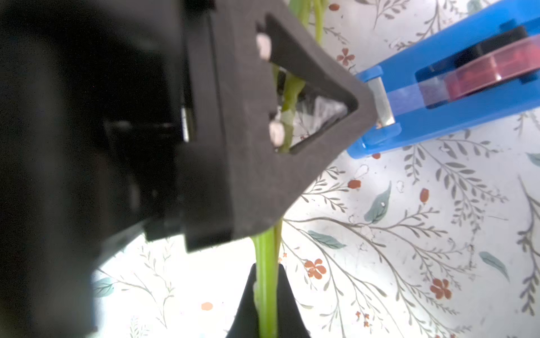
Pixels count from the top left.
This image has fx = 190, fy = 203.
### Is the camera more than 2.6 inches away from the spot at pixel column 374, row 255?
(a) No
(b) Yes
b

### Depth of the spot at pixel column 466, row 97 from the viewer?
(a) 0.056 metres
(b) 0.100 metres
b

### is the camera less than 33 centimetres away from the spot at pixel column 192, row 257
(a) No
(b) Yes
b

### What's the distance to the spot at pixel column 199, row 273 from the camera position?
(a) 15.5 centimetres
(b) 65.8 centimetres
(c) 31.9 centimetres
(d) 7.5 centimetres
a

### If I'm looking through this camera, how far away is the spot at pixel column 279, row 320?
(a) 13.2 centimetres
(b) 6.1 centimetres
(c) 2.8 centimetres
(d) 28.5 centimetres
b

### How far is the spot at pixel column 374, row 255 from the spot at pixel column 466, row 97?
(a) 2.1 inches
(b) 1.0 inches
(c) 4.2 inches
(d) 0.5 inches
c

